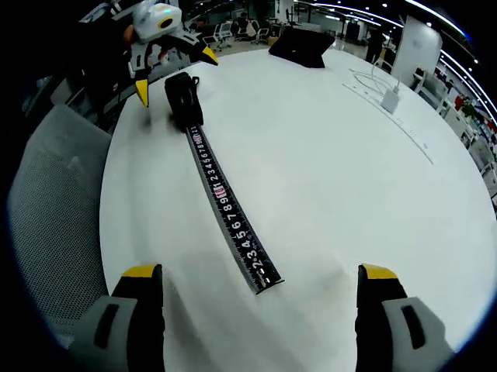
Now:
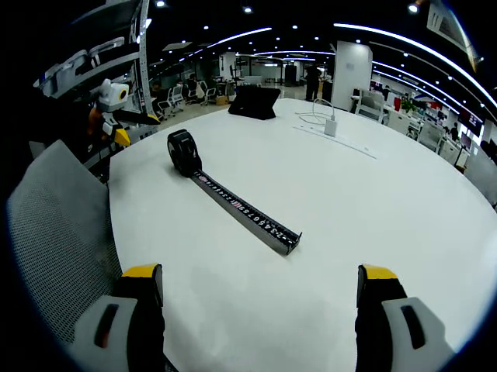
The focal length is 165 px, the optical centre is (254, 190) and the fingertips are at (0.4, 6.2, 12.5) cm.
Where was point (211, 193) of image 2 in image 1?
[198, 163]
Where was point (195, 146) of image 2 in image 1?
[194, 93]
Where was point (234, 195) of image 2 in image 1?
[223, 175]
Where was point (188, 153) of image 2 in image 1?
[183, 104]
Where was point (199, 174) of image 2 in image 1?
[196, 131]
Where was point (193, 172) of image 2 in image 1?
[190, 127]
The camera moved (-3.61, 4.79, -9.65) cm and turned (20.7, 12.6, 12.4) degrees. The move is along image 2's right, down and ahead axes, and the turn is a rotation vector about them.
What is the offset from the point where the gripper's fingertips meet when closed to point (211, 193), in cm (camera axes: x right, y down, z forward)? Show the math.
In image 1: (198, 163)
Lens distortion: small
With the camera's turn undone = (198, 163) rotated by (-20.7, -12.6, -12.4) degrees = (153, 242)
Disparity in x = 153 - 211 = -58 px
Pixels from centre = 153 - 254 = -101 px
Depth = (focal length * move right - pixels from centre * move ahead) / disparity = (165 * (-3.61) - (-101) * (-9.65)) / (-58) = (-595.65 - 974.65) / (-58) = -1570.3 / (-58) = 27.1 cm
Right of the camera ≈ -7.3 cm
Down from the camera ≈ 0.5 cm
Offset = (right, down, depth) - fingertips = (-7.3, 0.5, 27.1) - (0.4, 6.2, 12.5) = (-7.7, -5.7, 14.6) cm
Between the fingers? no
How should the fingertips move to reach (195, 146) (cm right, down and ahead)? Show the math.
In image 1: (194, 93)
Lens distortion: too large to triangulate
Depth by eye ≈ 30.3 cm
Right of the camera ≈ -11.8 cm
Down from the camera ≈ -8.8 cm
Offset = (right, down, depth) - fingertips = (-11.8, -8.8, 30.3) - (0.4, 6.2, 12.5) = (-12.2, -15.0, 17.8) cm
Between the fingers? no
